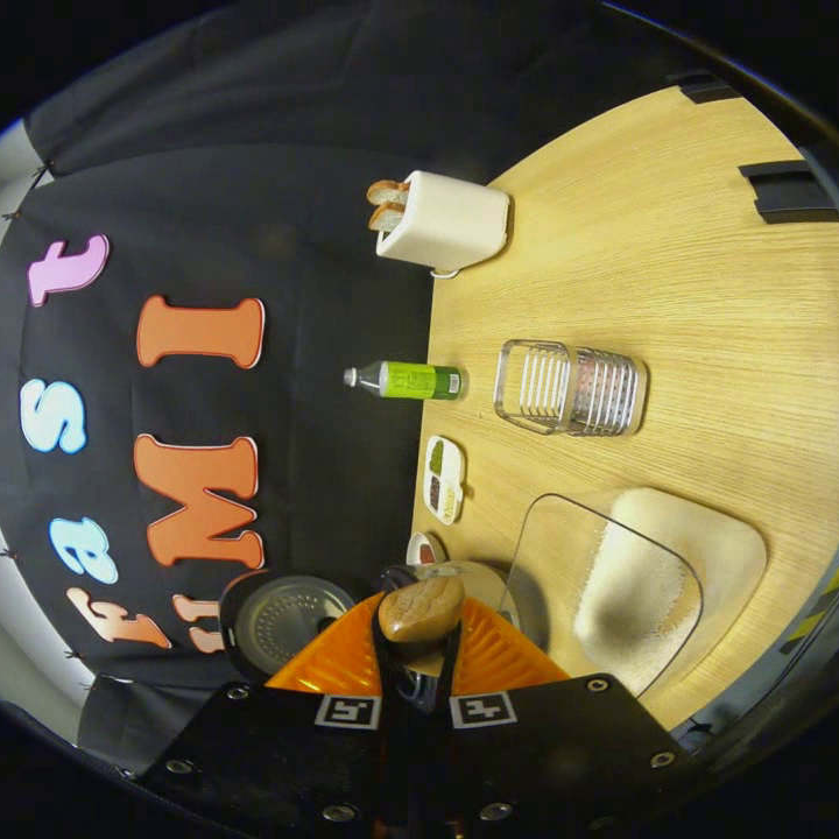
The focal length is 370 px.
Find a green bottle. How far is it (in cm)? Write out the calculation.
Location: (409, 381)
Endpoints: (344, 375), (462, 386)
Size in pixels = √((462 - 344)² + (386 - 375)²) = 119 px
Real size ≈ 19.4 cm
Depth = focal length × real size / size in pixels = 370 × 19.4 / 119 = 60.3 cm
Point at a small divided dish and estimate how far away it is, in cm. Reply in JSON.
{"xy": [444, 479], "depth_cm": 67.5}
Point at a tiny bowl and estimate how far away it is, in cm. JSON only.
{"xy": [424, 549], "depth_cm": 77.3}
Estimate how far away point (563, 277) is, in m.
0.37
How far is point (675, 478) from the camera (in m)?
0.24
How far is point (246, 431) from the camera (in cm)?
77.1
